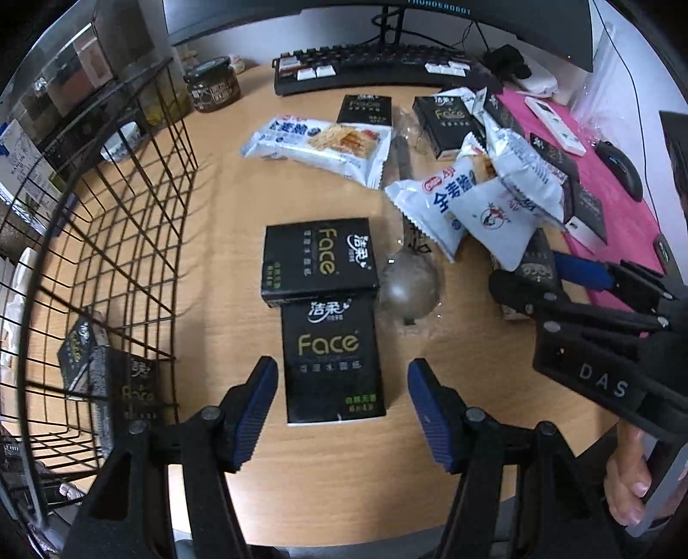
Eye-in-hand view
Looking at this photo, what's the depth of the wooden desk near (327, 482)? Round it. -> around 0.11 m
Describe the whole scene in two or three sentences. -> A wooden desk holds several black packs labelled "Face", some snack packets in white and blue wrappers, and a ladle-like utensil. A black wire basket stands on the left, while a keyboard and monitor are at the back and a pink mat with a mouse is on the right. Black gripper jaws with blue pads reach in from the bottom, and another gripper marked "DAS" is held by a hand on the right.
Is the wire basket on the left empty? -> No, there are black packs inside it.
Depth reading at the black tissue pack near (333, 359)? Round it. -> around 0.11 m
What's the z-distance of the spot at pixel (474, 354) from the camera? Round it. -> around 0.13 m
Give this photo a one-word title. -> Desktop
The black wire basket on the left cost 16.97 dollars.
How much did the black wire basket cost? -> 16.97 dollars
Give the depth of the spot at pixel (427, 506) relative to the camera. Round it. -> around 0.10 m
